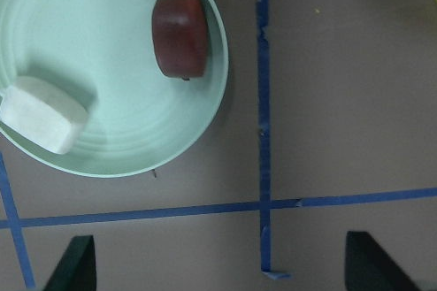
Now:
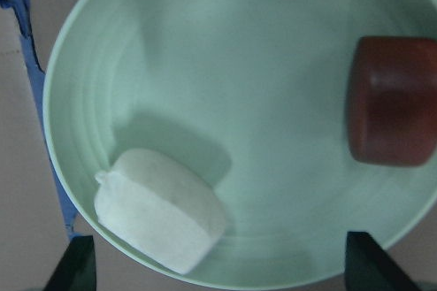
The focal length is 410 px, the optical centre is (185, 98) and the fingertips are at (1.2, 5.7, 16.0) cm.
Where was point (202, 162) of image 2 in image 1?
[76, 88]
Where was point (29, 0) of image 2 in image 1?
out of view
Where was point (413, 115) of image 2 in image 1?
[181, 39]
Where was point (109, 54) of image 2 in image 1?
[8, 14]
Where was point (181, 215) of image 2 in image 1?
[51, 110]
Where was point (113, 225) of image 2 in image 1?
[9, 121]
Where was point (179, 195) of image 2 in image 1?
[51, 99]
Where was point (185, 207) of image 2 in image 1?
[54, 106]
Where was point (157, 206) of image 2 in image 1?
[36, 106]
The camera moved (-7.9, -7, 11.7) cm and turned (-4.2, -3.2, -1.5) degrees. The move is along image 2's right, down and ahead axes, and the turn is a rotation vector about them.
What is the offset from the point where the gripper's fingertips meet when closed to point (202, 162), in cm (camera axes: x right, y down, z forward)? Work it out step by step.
In image 1: (76, 88)
Lens distortion: small
With the camera's turn undone = (76, 88) rotated by (4.2, 3.2, 1.5) degrees = (100, 56)
Parallax in y = 56 - 162 = -106 px
Pixels from centre = 56 - 98 = -42 px
Depth = (focal length * move down - pixels from centre * move ahead) / parallax = (410 * (-7) - (-42) * 11.7) / (-106) = (-2870 - (-491.4)) / (-106) = -2378.6 / (-106) = 22.4 cm
Right of the camera = (x - centre x) * depth / focal length = (202 - 185) * 22.4 / 410 = 0.9 cm
Down from the camera = (y - centre y) * depth / focal length = (162 - 98) * 22.4 / 410 = 3.5 cm
Offset = (right, down, depth) - fingertips = (0.9, 3.5, 22.4) - (1.2, 5.7, 16.0) = (-0.3, -2.2, 6.4) cm
Between the fingers? no
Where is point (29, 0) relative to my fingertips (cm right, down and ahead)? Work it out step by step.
In image 1: out of view, so can't triangulate
Depth ~ 19.7 cm
Right of the camera = (x - centre x) * depth / focal length = (29 - 185) * 19.7 / 410 = -7.5 cm
Down from the camera = (y - centre y) * depth / focal length = (0 - 98) * 19.7 / 410 = -4.7 cm
Offset = (right, down, depth) - fingertips = (-7.5, -4.7, 19.7) - (1.2, 5.7, 16.0) = (-8.7, -10.4, 3.7) cm
Between the fingers? no
